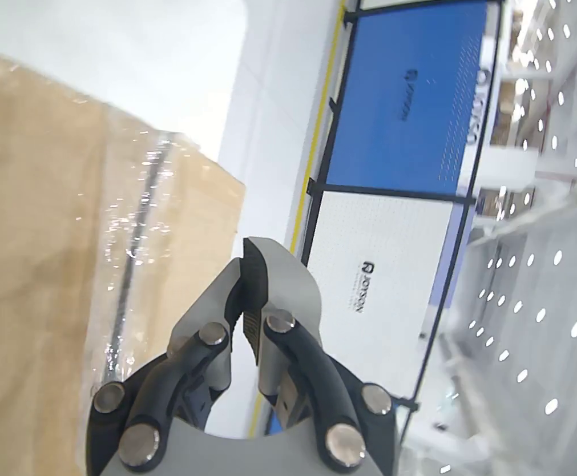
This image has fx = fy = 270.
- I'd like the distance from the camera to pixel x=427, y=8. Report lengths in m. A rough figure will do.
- 2.2 m.
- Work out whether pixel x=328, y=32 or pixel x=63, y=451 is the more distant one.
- Pixel x=328, y=32.
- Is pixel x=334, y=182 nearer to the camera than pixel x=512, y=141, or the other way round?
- Pixel x=334, y=182.
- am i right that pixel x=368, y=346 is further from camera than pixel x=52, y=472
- Yes.
